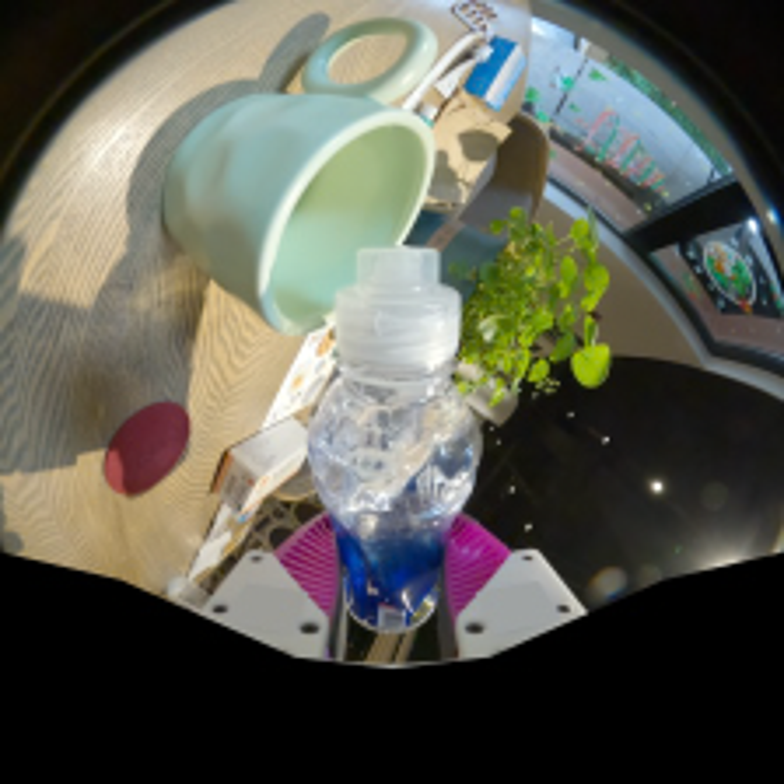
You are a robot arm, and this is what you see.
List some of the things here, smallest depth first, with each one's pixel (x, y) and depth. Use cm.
- light green pot: [274, 197]; 6.3 cm
- small cardboard box: [264, 460]; 32.9 cm

